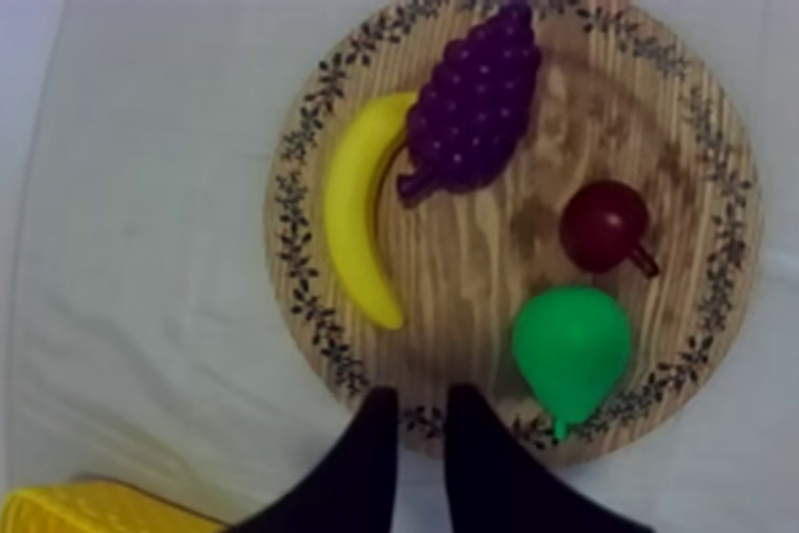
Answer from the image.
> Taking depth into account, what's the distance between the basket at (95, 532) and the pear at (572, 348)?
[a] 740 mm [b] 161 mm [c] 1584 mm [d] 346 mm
[d] 346 mm
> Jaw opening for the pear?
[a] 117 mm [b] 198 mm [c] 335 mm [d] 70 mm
[d] 70 mm
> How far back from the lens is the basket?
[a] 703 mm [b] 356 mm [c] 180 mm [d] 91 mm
[b] 356 mm
